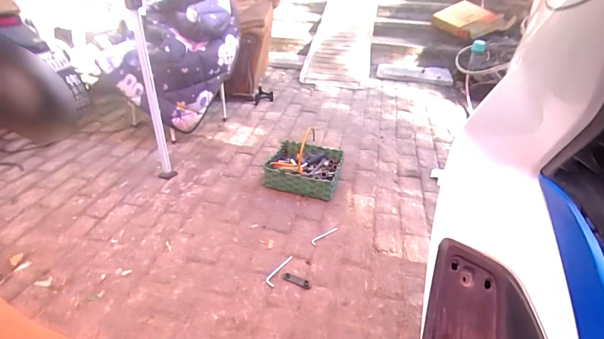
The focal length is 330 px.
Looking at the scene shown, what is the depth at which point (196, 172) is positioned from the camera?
1572 mm

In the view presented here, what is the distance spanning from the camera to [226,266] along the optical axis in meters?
1.121

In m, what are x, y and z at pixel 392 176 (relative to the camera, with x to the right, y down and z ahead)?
(0.453, 0.034, 1.665)

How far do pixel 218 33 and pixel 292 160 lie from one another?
0.720m

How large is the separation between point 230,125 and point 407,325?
4.814ft

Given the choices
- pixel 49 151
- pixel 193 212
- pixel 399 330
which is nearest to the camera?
pixel 399 330

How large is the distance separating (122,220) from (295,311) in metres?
0.755

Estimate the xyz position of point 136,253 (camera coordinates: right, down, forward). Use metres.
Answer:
(-0.578, 0.291, 1.163)

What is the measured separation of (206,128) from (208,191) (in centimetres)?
69.5

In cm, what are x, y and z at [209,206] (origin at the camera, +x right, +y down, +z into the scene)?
(-38.4, 15.5, 139.2)

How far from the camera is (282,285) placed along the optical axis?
42.07 inches

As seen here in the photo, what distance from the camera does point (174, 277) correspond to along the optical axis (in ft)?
3.540

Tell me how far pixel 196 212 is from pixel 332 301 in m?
0.664

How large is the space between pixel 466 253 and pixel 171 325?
33.83 inches

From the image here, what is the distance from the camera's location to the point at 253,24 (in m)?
2.091

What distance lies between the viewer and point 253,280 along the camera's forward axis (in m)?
1.083

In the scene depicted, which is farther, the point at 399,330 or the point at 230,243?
the point at 230,243

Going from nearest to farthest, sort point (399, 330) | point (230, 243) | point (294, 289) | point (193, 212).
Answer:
point (399, 330)
point (294, 289)
point (230, 243)
point (193, 212)

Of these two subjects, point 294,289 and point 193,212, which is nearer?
point 294,289

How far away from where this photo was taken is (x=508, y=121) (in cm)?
37.1

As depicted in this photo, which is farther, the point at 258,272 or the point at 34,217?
the point at 34,217

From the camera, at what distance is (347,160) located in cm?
172.7

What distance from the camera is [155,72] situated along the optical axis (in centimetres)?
156.8
